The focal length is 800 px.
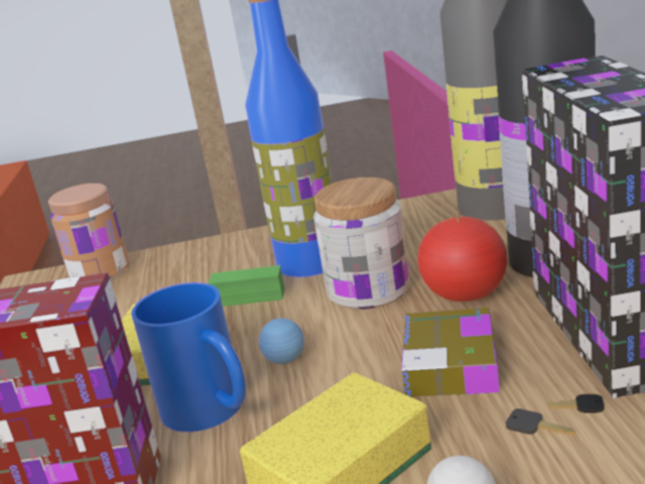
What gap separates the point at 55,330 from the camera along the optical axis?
1.627 ft

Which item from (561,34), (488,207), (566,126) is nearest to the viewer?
(566,126)

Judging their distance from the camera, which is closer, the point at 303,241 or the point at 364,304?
the point at 364,304

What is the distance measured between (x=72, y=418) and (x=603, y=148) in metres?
0.39

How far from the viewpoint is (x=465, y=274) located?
71.5cm

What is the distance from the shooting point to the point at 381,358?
68.9 cm

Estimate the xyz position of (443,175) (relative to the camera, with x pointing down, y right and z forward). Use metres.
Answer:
(-0.171, 0.315, 2.080)

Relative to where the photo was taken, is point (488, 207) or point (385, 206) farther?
point (488, 207)

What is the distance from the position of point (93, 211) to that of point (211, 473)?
1.349 feet

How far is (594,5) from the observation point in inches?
96.34

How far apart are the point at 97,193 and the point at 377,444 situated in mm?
509

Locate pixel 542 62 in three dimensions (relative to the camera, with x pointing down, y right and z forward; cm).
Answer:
(-15.4, 18.9, 68.7)

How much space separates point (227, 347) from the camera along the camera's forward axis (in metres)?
0.59

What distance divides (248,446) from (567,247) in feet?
0.95

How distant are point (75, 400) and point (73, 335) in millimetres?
48

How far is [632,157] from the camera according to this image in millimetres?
518

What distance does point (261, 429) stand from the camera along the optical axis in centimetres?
62.3

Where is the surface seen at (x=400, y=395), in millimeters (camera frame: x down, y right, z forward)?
(109, 55, 567)

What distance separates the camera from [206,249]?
3.190 feet

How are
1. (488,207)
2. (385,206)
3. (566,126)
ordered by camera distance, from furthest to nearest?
(488,207) → (385,206) → (566,126)

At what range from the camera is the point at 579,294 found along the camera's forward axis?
0.62 meters

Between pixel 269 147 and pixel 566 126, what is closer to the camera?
pixel 566 126

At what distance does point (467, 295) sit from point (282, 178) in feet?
0.73
